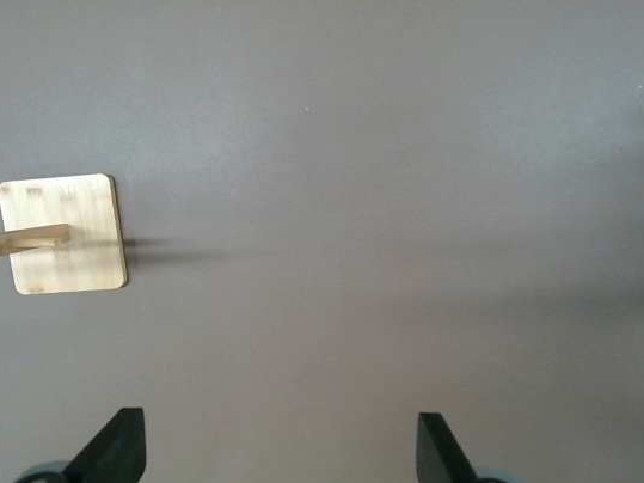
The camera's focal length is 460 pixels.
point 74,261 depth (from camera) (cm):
64.1
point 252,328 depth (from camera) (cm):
65.8
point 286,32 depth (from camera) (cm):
61.2
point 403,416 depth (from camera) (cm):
67.2
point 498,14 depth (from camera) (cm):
60.8
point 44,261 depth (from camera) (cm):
64.0
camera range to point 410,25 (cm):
61.0
